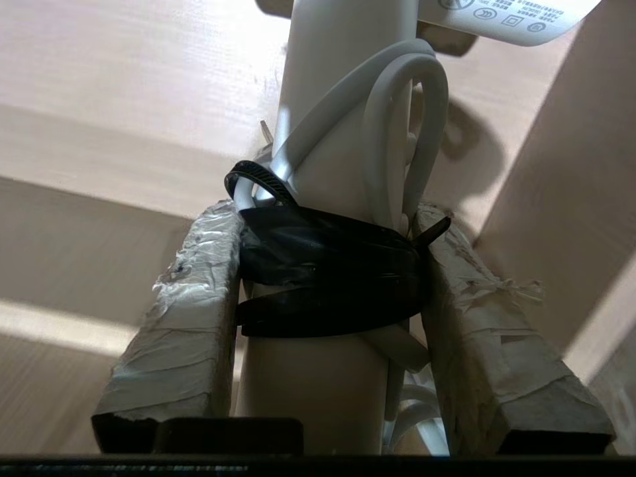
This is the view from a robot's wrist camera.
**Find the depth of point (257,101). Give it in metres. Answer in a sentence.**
The distance between the lens and point (257,101) is 0.267 m.

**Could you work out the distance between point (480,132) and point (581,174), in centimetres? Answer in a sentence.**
The straight-line distance between point (480,132) and point (581,174) is 7.3 cm.

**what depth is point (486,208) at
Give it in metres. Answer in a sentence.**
The depth of point (486,208) is 0.298 m.

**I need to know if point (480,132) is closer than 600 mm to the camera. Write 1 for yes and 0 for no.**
1

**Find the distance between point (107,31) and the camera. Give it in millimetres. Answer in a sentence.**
The distance from the camera to point (107,31) is 245 mm.

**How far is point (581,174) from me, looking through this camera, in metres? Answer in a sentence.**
The estimated depth of point (581,174) from the camera is 0.218 m.

